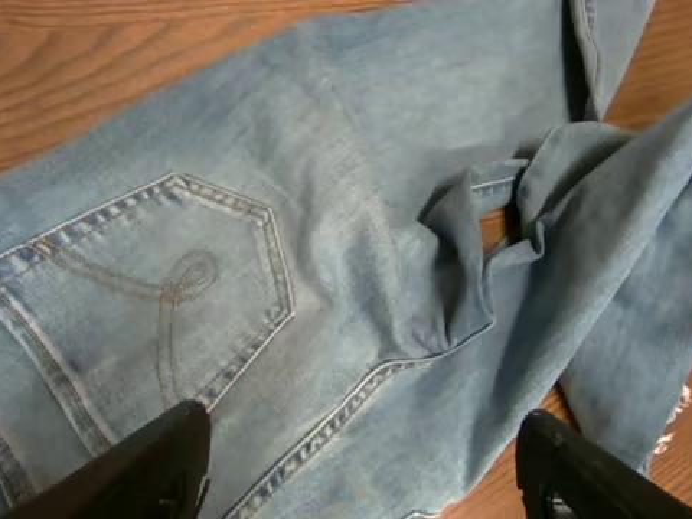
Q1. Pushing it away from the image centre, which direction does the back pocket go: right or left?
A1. Left

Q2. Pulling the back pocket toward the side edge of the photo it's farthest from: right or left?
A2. Right

